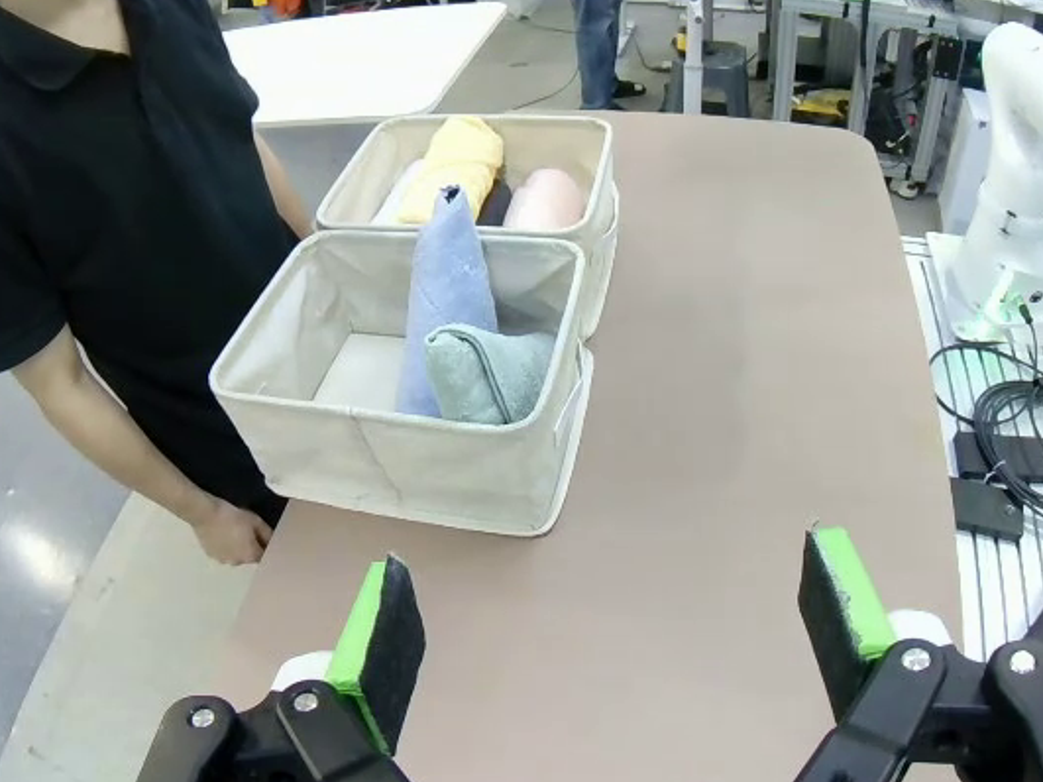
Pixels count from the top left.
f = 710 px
hey, in this photo is the black shirt @ x=93, y=193 on the left or right side of the pale mint-green towel @ x=486, y=376?
[1] right
[2] left
[2] left
Looking at the gripper camera image, is the pale mint-green towel @ x=486, y=376 wider than 30 mm?
[1] No
[2] Yes
[2] Yes
On the screen, to get to the black shirt @ x=93, y=193, which vertical direction does the pale mint-green towel @ x=486, y=376 need to take?
[1] down
[2] up
[2] up
